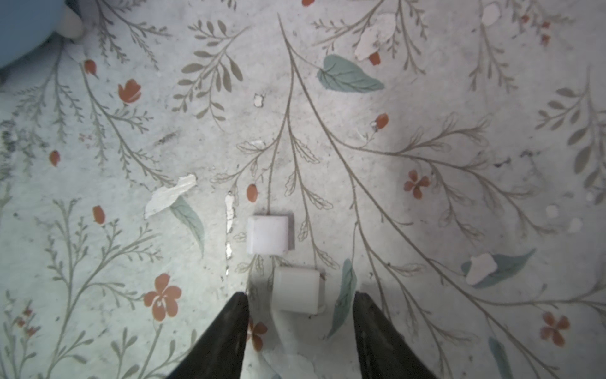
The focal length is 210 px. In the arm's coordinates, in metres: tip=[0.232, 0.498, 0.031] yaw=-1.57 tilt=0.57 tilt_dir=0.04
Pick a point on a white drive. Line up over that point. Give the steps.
White drive: pixel (297, 288)
Spot straight below the gripper: (302, 302)
Gap right in the picture: about -0.003 m
Gap up in the picture: about 0.006 m
Picture right, in the arm's axes = (cos(yaw), sin(yaw)) = (cos(-1.57), sin(-1.57)) = (0.001, -1.000)
Picture up, in the arm's axes = (-sin(yaw), cos(yaw)) = (1.000, 0.001)
Move = gap right * picture right + gap up * picture up = -0.003 * (0.001, -1.000) + 0.006 * (1.000, 0.001) = (0.006, 0.003) m
Goal = tip + move = (0.232, 0.498) + (0.006, 0.003) = (0.238, 0.501) m
Length of the move = sqrt(0.006^2 + 0.003^2) = 0.007 m
Lined up to begin with (within 0.02 m)? 0.007 < 0.02, so yes
